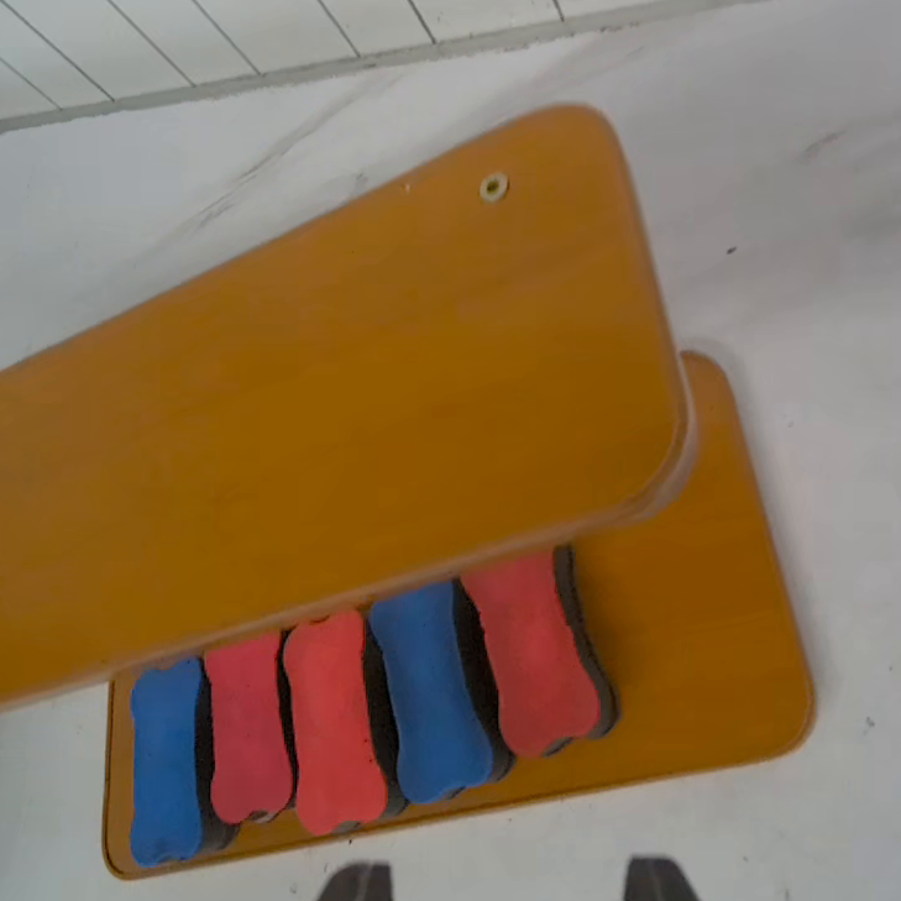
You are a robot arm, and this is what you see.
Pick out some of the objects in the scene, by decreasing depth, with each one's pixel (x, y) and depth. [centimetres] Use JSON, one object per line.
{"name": "blue sponge", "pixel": [173, 818], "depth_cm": 31.9}
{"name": "red sponge", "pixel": [251, 770], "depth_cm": 31.2}
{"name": "red sponge", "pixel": [345, 743], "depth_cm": 29.7}
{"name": "blue sponge", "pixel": [440, 685], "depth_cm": 28.6}
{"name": "red sponge", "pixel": [553, 691], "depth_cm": 27.0}

